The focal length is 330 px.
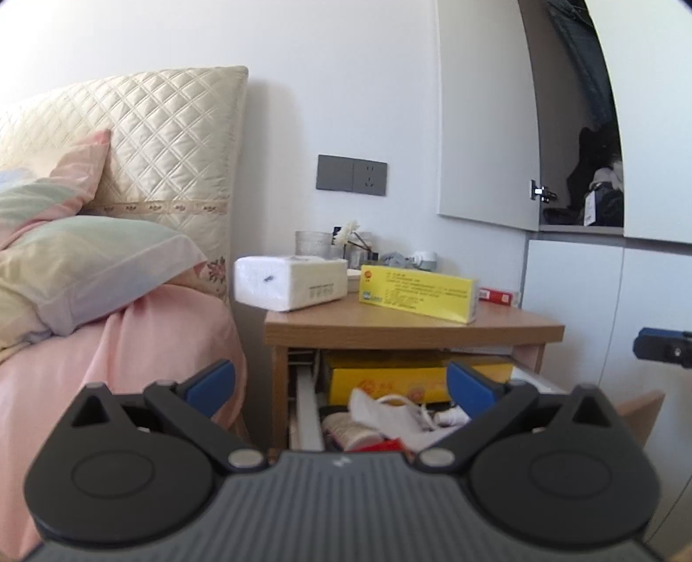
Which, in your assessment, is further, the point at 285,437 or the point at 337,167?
the point at 337,167

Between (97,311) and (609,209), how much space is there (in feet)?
3.35

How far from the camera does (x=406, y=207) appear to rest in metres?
0.79

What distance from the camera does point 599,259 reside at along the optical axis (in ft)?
1.97

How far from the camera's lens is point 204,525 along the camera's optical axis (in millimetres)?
38

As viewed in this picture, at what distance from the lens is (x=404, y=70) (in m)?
0.74

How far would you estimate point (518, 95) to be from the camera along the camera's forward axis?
778mm

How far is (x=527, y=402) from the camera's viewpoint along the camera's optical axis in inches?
3.00

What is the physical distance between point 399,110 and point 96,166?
0.72 meters

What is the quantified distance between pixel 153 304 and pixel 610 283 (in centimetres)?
87.7

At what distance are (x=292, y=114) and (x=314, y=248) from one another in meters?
0.34

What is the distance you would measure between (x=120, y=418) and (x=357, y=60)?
2.940ft

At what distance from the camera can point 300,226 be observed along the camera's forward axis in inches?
29.53

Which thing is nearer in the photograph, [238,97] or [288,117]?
[238,97]

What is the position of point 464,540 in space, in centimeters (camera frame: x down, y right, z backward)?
(4.0, 1.9, -3.6)

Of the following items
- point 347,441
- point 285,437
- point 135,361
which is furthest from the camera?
point 285,437

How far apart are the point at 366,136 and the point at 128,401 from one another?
30.96 inches

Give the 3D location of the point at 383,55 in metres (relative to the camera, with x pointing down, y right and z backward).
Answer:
(-0.609, 0.101, -0.719)

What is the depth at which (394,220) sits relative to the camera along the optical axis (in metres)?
0.79

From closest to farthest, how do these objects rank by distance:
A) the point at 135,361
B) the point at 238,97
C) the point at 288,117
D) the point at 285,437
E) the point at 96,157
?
the point at 135,361
the point at 285,437
the point at 96,157
the point at 238,97
the point at 288,117

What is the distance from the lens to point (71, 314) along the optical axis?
0.782 feet

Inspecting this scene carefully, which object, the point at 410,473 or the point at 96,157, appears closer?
the point at 410,473

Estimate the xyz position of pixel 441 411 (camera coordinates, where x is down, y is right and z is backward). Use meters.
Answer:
(0.162, 0.119, -0.371)
